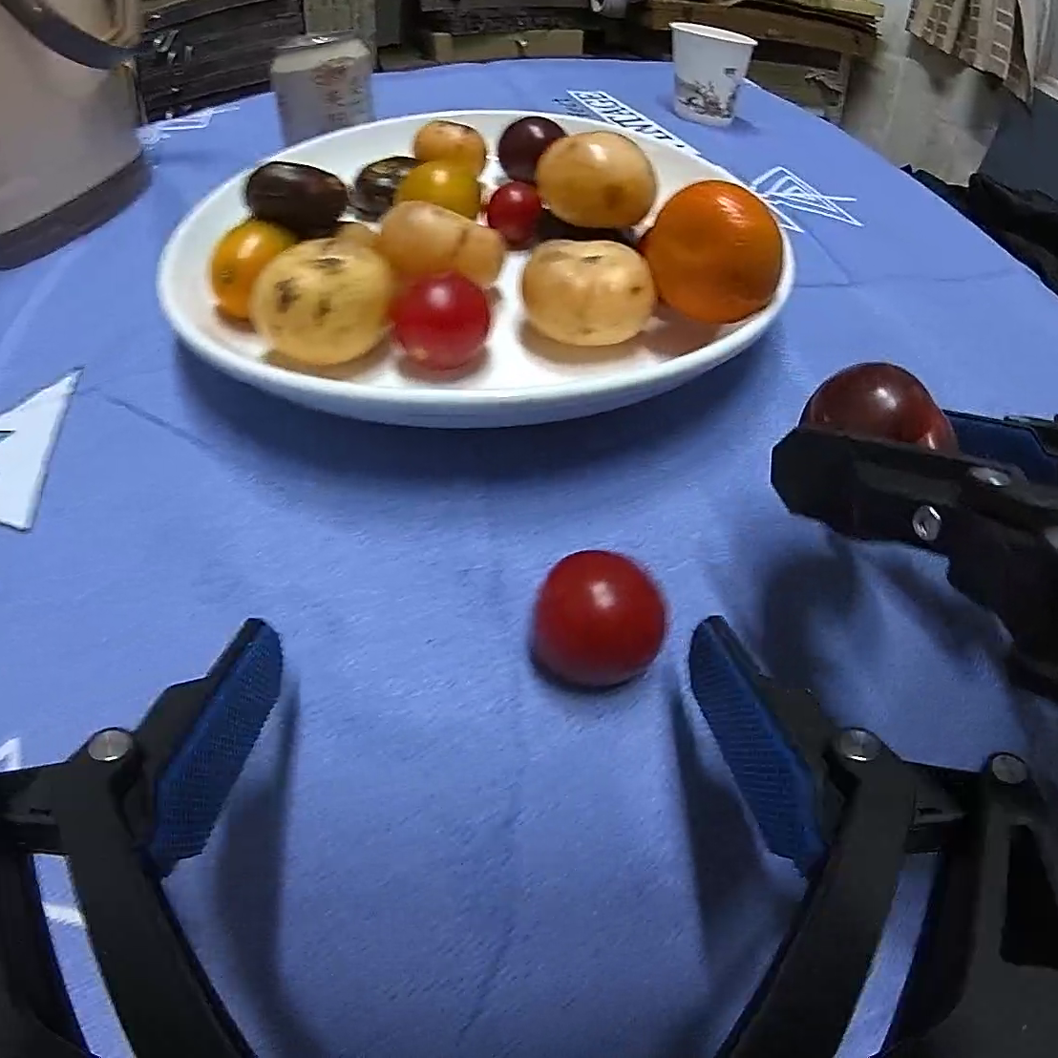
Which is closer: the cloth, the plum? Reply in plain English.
I'd say the plum.

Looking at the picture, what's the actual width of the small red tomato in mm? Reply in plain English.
29 mm wide.

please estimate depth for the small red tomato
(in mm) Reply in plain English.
I'd estimate 115 mm.

